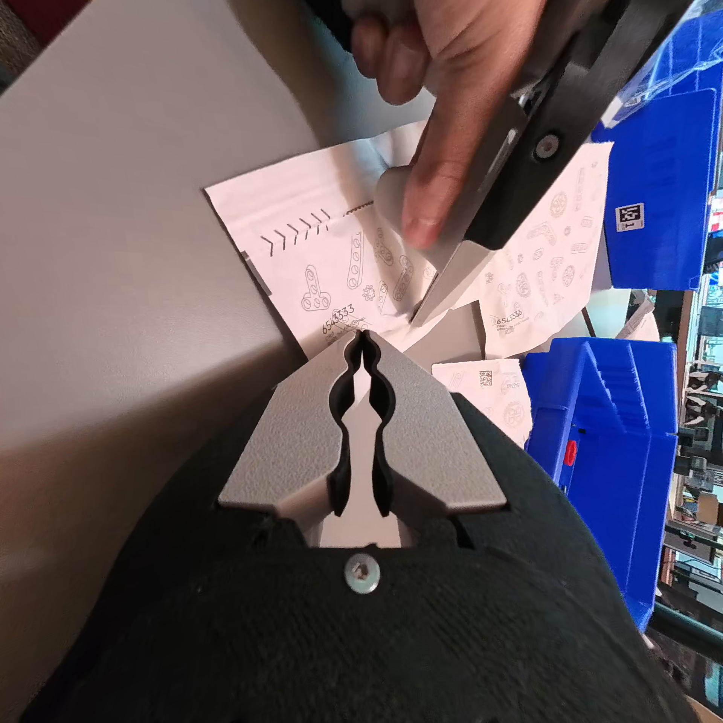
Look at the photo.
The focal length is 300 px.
Range to the point at column 622, row 74?
Answer:
About 78 millimetres
Not the pixel distance, the real one: how far is the point at column 336, row 487 from the point at column 228, row 414?
Answer:
About 63 millimetres
hey which is further back, the point at column 686, row 17 or the point at column 43, row 408
Answer:
The point at column 686, row 17
Between the point at column 228, row 414 and the point at column 336, row 487, which is further from where the shot was taken?
Answer:
The point at column 228, row 414
Estimate the distance from the camera to the point at column 82, row 572.
Answer:
About 91 millimetres
What's the straight distance from the point at column 43, row 408 over to the point at column 93, row 80?
Answer:
About 92 millimetres
